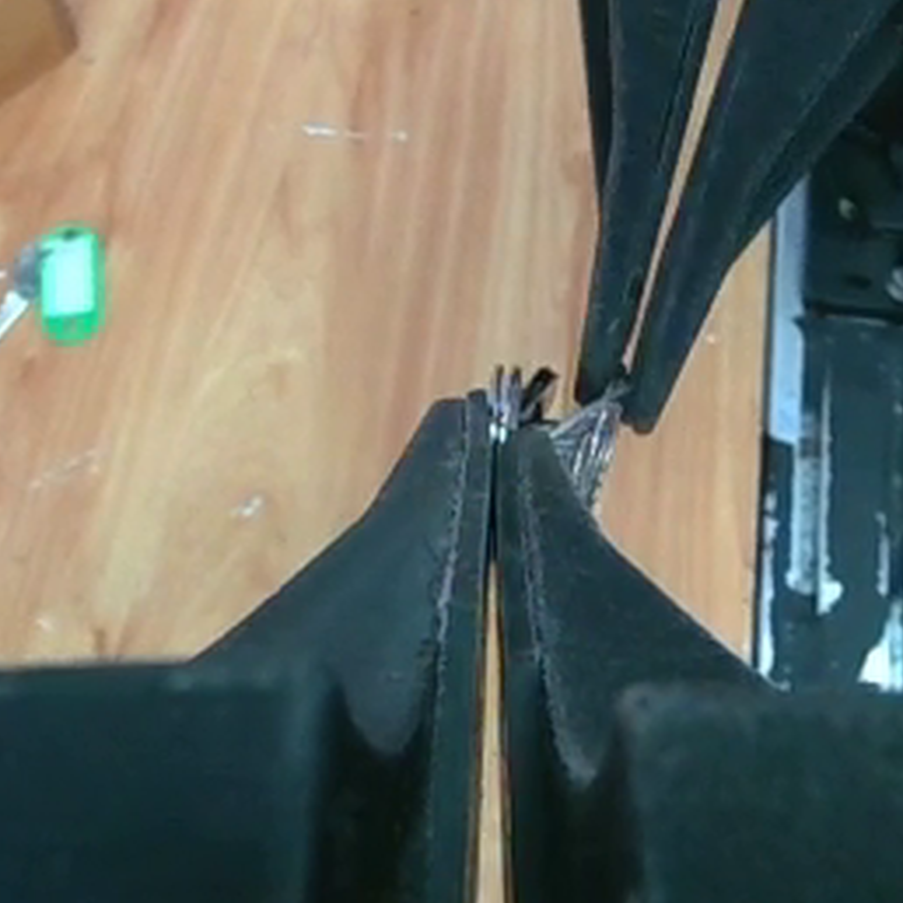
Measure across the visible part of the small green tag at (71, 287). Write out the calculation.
True span ≈ 4.3 cm
Endpoints: (71, 229), (71, 341)
Apparent span = 341 - 229 = 112 px
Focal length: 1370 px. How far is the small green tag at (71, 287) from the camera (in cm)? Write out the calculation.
Distance from the camera = focal length × true span / apparent span = 1370 × 4.3 / 112 = 52.6 cm
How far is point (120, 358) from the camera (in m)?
0.489
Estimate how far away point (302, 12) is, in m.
0.575
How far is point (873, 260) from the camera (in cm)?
50.5
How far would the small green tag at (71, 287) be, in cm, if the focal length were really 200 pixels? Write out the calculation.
Distance from the camera = focal length × true span / apparent span = 200 × 4.3 / 112 = 7.7 cm
